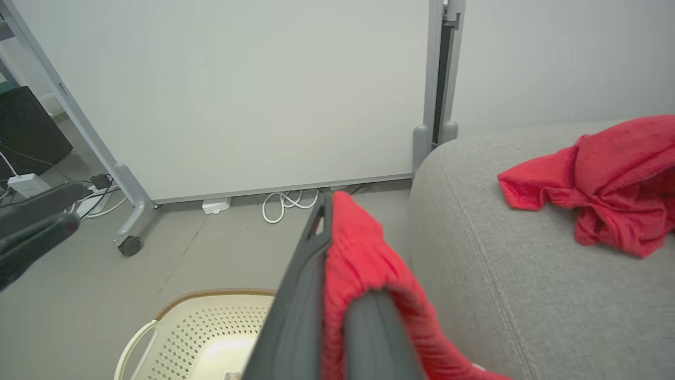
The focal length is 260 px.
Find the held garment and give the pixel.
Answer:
(358, 248)

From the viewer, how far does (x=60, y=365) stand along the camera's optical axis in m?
0.55

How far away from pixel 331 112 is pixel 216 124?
326mm

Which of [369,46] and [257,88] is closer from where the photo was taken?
[369,46]

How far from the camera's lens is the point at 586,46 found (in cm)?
56.0

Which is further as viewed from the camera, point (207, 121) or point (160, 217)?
point (160, 217)

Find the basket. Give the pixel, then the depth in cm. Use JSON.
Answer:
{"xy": [200, 327], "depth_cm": 51.1}

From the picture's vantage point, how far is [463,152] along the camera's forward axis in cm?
39.7

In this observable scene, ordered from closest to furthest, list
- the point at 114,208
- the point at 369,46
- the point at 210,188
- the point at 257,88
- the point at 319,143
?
the point at 369,46, the point at 257,88, the point at 319,143, the point at 210,188, the point at 114,208

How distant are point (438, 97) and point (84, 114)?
99.7cm

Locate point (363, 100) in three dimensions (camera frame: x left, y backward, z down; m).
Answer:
(-0.074, -0.669, -0.230)

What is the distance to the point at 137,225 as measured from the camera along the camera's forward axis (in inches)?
32.91

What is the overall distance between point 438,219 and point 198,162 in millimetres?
737

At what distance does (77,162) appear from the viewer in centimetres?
154.8

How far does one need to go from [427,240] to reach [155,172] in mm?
865

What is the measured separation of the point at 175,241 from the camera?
82.9 centimetres

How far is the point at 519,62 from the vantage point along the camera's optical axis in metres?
0.59

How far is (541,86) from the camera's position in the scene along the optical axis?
62.7 cm

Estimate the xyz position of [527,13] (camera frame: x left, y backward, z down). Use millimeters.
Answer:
(-421, -532, -381)
